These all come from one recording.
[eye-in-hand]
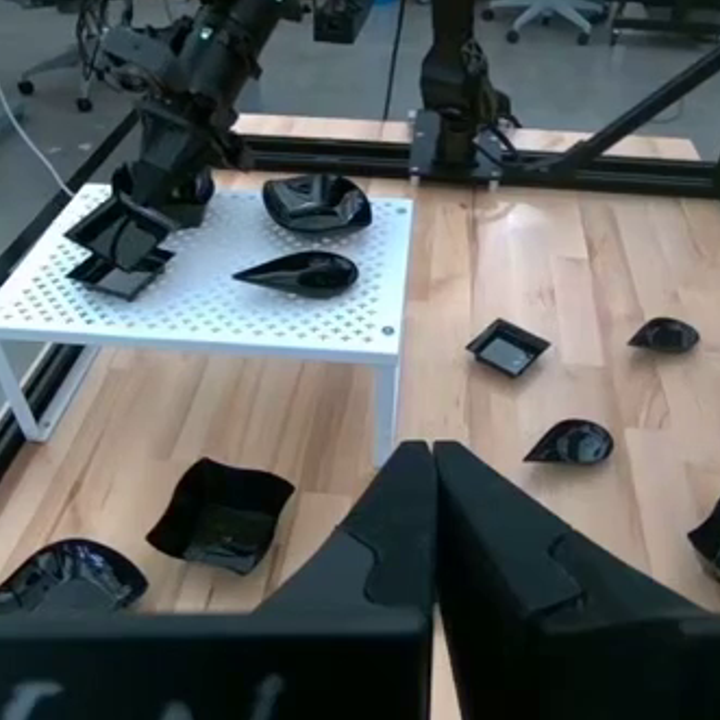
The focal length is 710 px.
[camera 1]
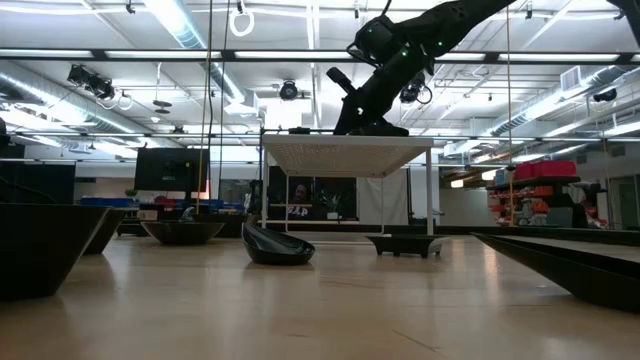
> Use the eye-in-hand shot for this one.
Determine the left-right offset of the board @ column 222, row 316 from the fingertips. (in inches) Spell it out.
Left by five inches.
